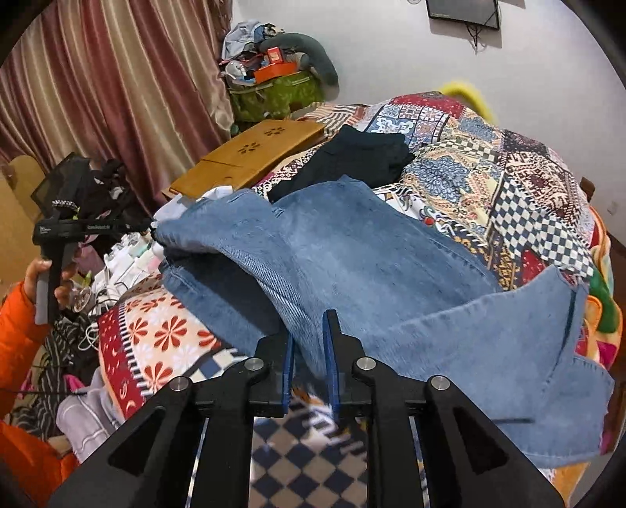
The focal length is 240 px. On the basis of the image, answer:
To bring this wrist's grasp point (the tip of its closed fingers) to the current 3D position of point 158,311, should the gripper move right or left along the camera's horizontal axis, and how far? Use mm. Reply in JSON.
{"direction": "left", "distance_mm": 152}

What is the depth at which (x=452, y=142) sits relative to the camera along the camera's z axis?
43.7 cm

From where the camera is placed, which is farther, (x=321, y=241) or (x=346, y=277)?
(x=321, y=241)

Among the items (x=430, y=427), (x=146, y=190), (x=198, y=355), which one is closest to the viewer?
(x=430, y=427)

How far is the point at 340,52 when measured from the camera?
3.871ft

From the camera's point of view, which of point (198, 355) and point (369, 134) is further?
point (369, 134)

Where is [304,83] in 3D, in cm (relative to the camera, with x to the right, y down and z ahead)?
(-0.5, -121.9, 135.4)

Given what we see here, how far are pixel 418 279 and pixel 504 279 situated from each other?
0.538 ft

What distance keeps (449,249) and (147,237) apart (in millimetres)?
897

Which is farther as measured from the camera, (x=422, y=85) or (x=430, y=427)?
(x=422, y=85)

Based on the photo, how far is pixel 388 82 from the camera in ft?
3.897

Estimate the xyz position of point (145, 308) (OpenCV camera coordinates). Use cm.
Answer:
(-17.5, 5.4, 21.8)

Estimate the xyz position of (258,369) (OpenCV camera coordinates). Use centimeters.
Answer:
(-1.5, 3.5, 7.0)

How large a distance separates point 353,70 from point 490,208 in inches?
60.51

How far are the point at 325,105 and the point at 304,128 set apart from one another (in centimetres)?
37.4

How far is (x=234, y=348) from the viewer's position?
0.565ft

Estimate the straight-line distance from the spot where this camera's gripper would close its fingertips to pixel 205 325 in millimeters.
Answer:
111

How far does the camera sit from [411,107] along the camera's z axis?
1.872 ft

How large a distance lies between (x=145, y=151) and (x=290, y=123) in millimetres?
1054

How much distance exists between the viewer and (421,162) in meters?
0.382

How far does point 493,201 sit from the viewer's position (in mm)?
307

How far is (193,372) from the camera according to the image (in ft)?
0.509

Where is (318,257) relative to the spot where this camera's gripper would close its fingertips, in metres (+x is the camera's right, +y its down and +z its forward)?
(0.011, -0.038, 0.091)

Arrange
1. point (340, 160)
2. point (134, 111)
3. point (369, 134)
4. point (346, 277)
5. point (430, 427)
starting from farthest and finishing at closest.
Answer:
1. point (134, 111)
2. point (369, 134)
3. point (340, 160)
4. point (346, 277)
5. point (430, 427)

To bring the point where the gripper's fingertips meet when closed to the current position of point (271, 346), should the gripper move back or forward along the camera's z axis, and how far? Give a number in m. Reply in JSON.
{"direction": "back", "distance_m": 0.044}

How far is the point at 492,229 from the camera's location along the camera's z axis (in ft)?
0.920

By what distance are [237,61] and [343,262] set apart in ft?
6.525
